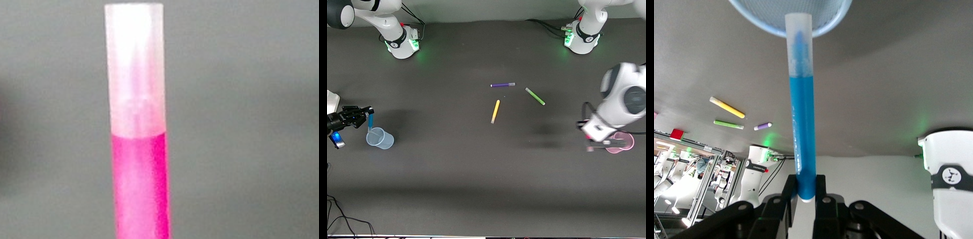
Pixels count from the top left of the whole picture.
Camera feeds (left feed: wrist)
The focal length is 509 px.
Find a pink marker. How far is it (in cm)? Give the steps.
Pixel: (140, 199)
Endpoints: (115, 219), (169, 217)
Size in pixels = sqrt((169 - 115)^2 + (219 - 217)^2) = 54 px
Physical size ≈ 1.5 cm
Distance = focal length * physical size / size in pixels = 509 * 1.5 / 54 = 14.1 cm
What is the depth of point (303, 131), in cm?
35.2
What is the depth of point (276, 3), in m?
0.332
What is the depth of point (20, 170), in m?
0.373
